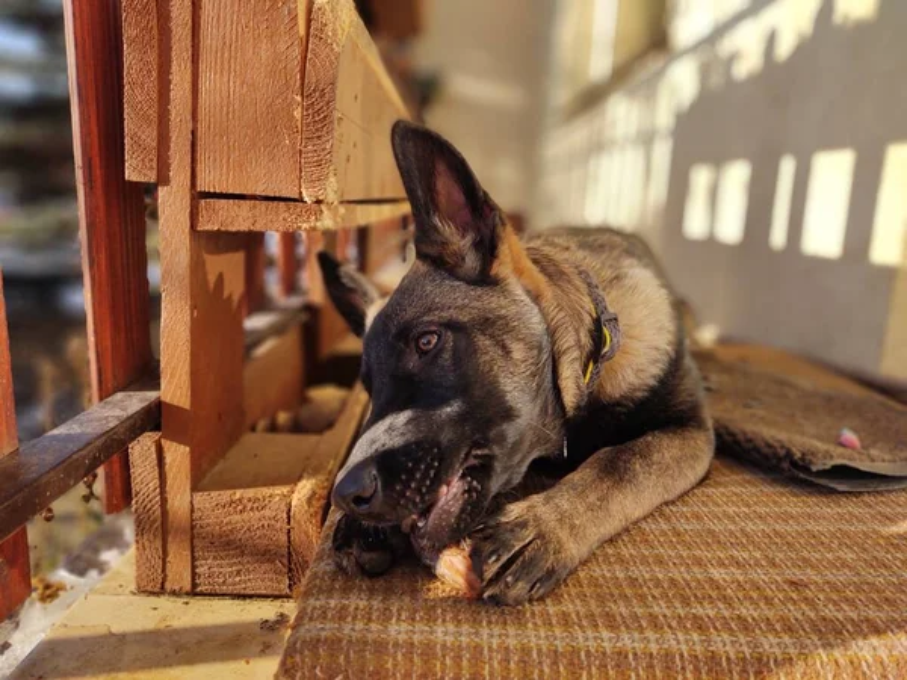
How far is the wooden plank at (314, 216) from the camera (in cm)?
50.1
